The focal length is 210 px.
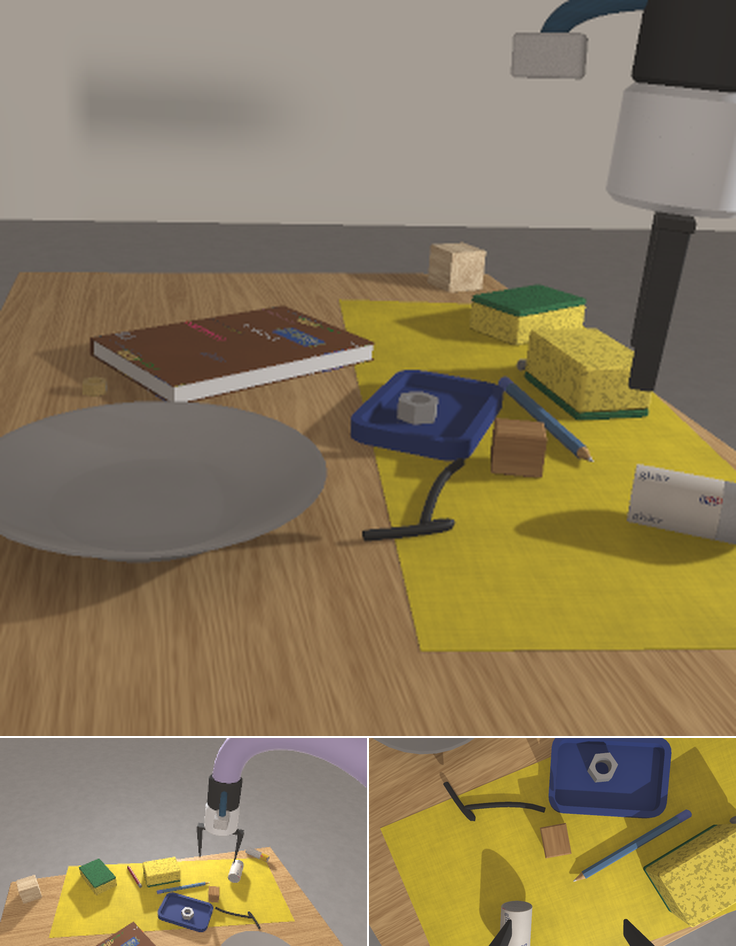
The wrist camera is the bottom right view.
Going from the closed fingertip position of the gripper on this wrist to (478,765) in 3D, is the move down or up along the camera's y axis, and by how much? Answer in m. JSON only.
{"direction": "up", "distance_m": 0.152}

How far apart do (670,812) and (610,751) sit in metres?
0.094

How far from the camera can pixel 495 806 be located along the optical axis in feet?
0.747

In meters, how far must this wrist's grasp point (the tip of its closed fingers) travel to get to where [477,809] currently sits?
0.159

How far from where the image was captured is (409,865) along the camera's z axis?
0.239 meters

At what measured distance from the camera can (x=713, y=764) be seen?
222 mm

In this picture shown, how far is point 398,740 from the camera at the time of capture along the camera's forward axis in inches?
8.37

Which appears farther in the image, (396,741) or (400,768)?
(400,768)

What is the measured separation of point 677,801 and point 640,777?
48 millimetres

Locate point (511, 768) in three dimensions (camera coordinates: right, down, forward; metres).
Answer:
(-0.046, -0.082, 0.230)

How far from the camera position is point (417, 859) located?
23.9 centimetres

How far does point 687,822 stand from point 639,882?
84 mm

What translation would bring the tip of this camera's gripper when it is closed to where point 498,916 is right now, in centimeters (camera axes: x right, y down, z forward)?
(-7.4, 2.0, 7.8)

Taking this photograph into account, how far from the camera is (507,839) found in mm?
234

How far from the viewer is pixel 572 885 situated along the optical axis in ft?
0.768

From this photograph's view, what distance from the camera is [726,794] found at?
223 mm

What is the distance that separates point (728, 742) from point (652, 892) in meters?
0.181

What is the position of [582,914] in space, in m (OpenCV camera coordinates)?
(0.034, 0.083, 0.235)

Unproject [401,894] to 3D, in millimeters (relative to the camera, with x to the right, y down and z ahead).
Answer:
(-177, 61, 242)

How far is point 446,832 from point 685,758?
0.278 metres

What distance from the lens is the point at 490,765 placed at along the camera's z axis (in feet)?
0.758

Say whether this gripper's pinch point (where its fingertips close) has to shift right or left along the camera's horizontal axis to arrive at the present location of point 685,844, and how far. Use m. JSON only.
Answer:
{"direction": "right", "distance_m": 0.132}

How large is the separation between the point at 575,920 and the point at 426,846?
0.629 feet
